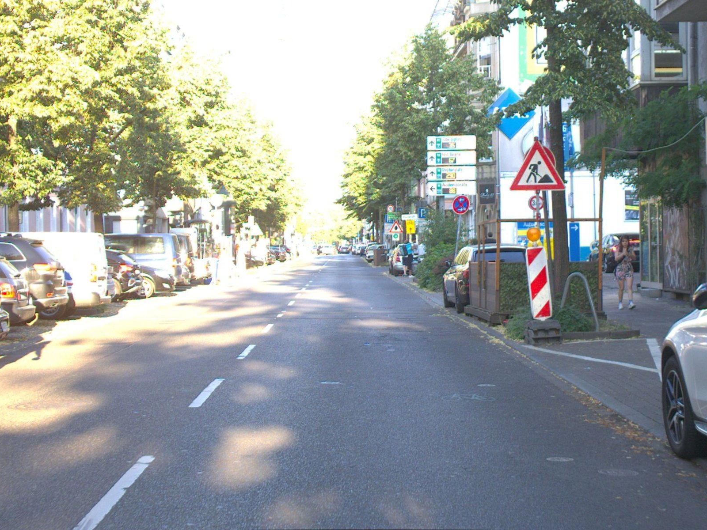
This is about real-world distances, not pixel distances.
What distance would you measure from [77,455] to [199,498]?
2420mm

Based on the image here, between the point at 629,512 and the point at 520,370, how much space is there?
9.64m

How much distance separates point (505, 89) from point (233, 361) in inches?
1551

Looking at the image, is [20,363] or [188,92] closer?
[20,363]

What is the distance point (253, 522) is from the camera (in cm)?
827

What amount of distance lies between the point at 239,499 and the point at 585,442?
12.2 ft

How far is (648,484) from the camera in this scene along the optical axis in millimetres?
9692

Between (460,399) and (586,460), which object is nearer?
(586,460)

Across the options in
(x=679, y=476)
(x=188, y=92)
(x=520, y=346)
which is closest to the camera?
(x=679, y=476)

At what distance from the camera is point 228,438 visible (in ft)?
38.1

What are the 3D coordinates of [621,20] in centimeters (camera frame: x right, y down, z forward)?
(389, -353, 2200)

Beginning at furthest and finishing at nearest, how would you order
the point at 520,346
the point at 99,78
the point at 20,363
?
the point at 99,78
the point at 520,346
the point at 20,363

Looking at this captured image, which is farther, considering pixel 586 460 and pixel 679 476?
pixel 586 460

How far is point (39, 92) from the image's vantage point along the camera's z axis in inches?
1274

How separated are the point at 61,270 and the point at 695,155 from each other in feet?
43.1

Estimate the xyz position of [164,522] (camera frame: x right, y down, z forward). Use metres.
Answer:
(-1.02, 1.38, 8.20)

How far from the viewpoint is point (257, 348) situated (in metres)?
22.2

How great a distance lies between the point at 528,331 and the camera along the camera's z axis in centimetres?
2362

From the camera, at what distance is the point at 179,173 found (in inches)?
2390

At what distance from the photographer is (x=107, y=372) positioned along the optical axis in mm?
18235

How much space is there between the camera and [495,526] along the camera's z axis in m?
8.24

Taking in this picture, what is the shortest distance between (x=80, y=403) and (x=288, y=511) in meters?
6.45

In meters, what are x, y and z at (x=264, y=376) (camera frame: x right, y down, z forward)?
(-1.00, 1.25, 17.10)
